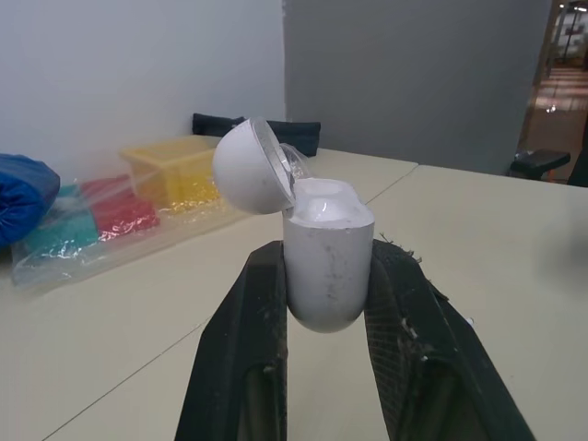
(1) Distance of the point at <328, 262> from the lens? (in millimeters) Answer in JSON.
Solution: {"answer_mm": 75}
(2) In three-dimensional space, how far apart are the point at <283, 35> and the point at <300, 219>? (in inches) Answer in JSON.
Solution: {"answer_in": 38.2}
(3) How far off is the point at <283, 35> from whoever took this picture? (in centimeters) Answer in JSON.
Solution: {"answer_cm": 92.4}
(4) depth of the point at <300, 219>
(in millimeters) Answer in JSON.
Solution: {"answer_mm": 76}
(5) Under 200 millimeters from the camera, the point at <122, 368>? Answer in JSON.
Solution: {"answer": false}
